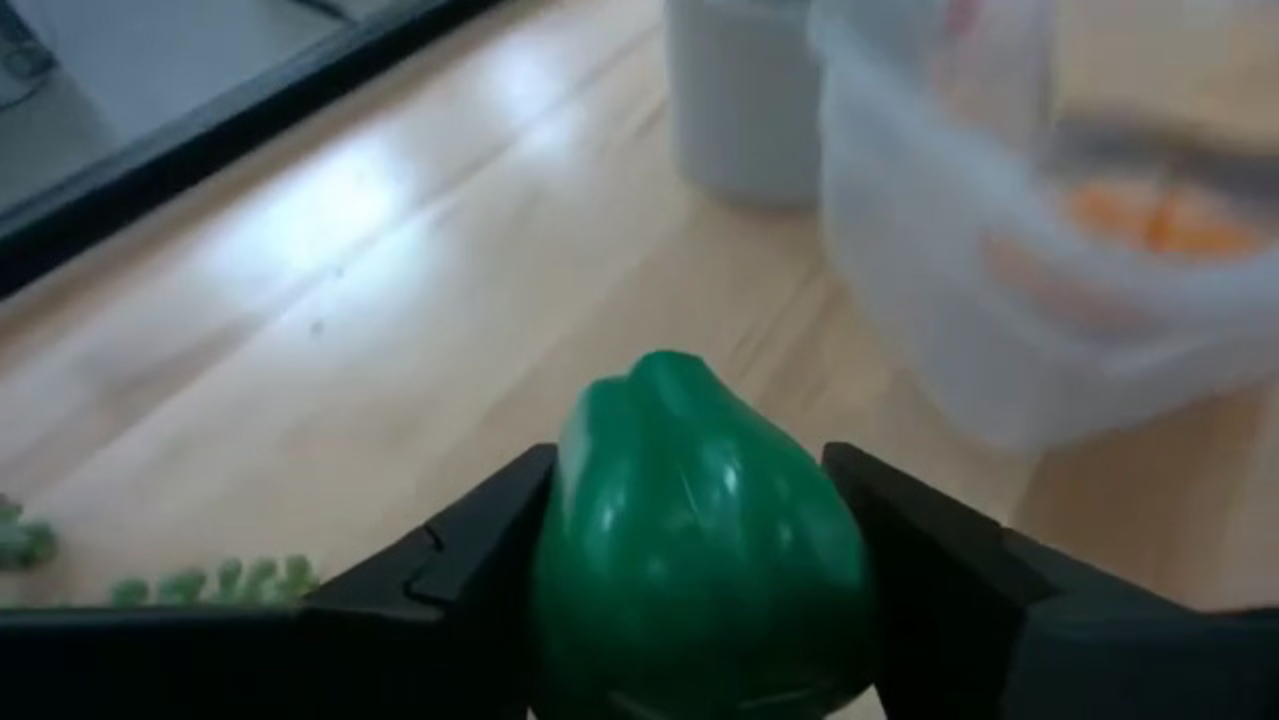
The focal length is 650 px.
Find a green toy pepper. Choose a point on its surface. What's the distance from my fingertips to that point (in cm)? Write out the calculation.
Where the fingertips would meet: pixel (703, 479), depth ≈ 11.0 cm
Green toy pepper: pixel (704, 597), depth ≈ 6.8 cm
Forward = object depth − fingertip depth = 6.8 − 11.0 = -4.2 cm
Right of the fingertips ≈ -0.4 cm
Down from the fingertips ≈ 0.5 cm
Straight-line distance = √(forward² + right² + down²) = √((-4.2)² + (-0.4)² + 0.5²) = 4.2 cm
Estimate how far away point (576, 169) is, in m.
0.270
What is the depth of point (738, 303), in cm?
21.9
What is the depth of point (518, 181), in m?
0.268
